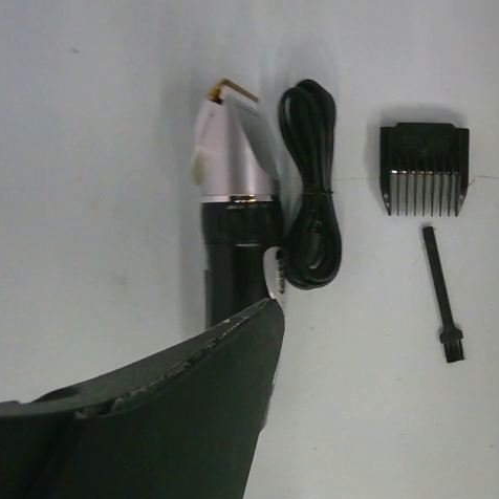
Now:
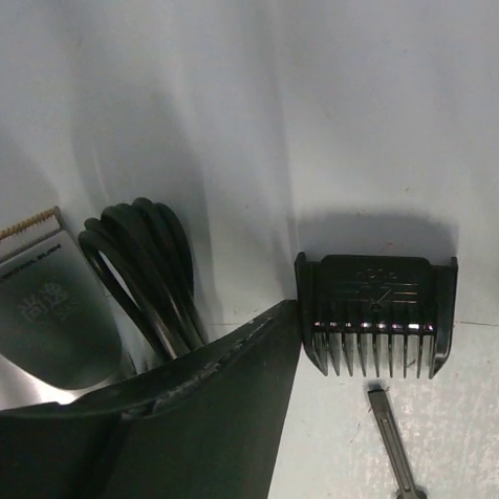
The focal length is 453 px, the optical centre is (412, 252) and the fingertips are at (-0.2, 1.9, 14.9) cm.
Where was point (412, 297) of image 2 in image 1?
[444, 148]
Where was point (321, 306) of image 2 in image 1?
[392, 156]
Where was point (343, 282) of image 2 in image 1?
[405, 139]
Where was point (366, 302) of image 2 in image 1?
[418, 151]
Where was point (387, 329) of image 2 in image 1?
[430, 172]
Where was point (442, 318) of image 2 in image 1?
[462, 166]
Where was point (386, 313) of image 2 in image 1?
[428, 162]
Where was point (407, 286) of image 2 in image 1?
[441, 142]
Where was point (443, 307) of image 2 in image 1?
[462, 158]
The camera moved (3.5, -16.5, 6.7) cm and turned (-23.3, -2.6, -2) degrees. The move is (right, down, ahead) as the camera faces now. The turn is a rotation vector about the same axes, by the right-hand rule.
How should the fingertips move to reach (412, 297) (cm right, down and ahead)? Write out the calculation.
Same point in image 1: (444, 148)
Lens distortion: small
Corrected for the turn = (444, 148) rotated by (23.3, 2.6, 2) degrees = (482, -79)
Parallax in y = -79 - 297 = -376 px
Pixels from centre = -79 - 252 = -331 px
Depth = (focal length * move down - pixels from centre * move ahead) / parallax = (453 * (-16.5) - (-331) * 6.7) / (-376) = (-7474.5 - (-2217.7)) / (-376) = -5256.8 / (-376) = 14.0 cm
Right of the camera = (x - centre x) * depth / focal length = (412 - 412) * 14.0 / 453 = 0.0 cm
Down from the camera = (y - centre y) * depth / focal length = (297 - 252) * 14.0 / 453 = 1.4 cm
Offset = (right, down, depth) - fingertips = (0.0, 1.4, 14.0) - (-0.2, 1.9, 14.9) = (0.2, -0.5, -0.9) cm
Would closing now pinch that exact spot? maybe
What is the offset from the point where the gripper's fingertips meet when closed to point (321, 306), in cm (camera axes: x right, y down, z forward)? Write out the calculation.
Same point in image 1: (392, 156)
Lens distortion: small
Corrected for the turn = (392, 156) rotated by (23.3, 2.6, 2) degrees = (419, -69)
Parallax in y = -69 - 306 = -375 px
Pixels from centre = -69 - 252 = -321 px
Depth = (focal length * move down - pixels from centre * move ahead) / parallax = (453 * (-16.5) - (-321) * 6.7) / (-375) = (-7474.5 - (-2150.7)) / (-375) = -5323.8 / (-375) = 14.2 cm
Right of the camera = (x - centre x) * depth / focal length = (321 - 412) * 14.2 / 453 = -2.9 cm
Down from the camera = (y - centre y) * depth / focal length = (306 - 252) * 14.2 / 453 = 1.7 cm
Offset = (right, down, depth) - fingertips = (-2.9, 1.7, 14.2) - (-0.2, 1.9, 14.9) = (-2.7, -0.2, -0.7) cm
Would closing now pinch that exact spot? maybe
